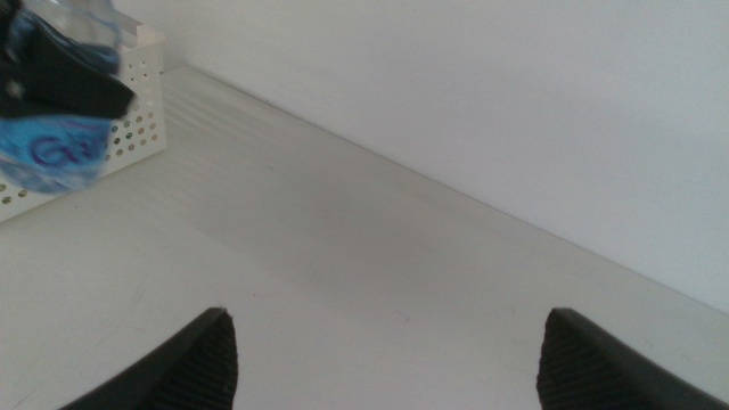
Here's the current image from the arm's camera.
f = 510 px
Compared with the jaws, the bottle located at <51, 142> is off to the left.
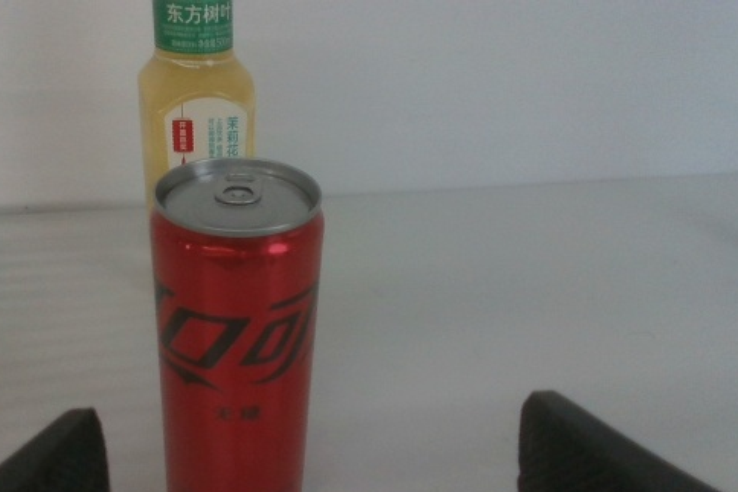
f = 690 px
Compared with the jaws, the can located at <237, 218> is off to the left.
